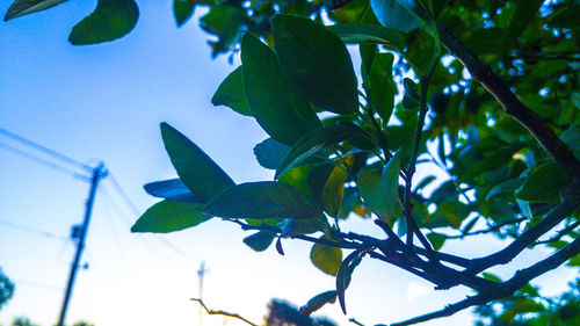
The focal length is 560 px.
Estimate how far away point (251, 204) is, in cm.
35.2
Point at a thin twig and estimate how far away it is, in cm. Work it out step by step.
Position in the image: (488, 230)
Edges: (447, 238), (527, 218)
Span in pixels = sqrt((527 - 447)^2 + (238 - 218)^2) = 82 px
Physical span: about 8.5 cm
Depth = focal length * physical span / span in pixels = 560 * 8.5 / 82 = 58.0 cm
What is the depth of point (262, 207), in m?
0.359
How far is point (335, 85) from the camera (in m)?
0.353
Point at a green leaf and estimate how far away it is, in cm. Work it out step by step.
Position in the image: (262, 202)
Edges: (209, 202), (319, 208)
Span in pixels = sqrt((319 - 209)^2 + (208 - 202)^2) = 110 px
Physical span: about 7.1 cm
Depth = focal length * physical span / span in pixels = 560 * 7.1 / 110 = 36.1 cm
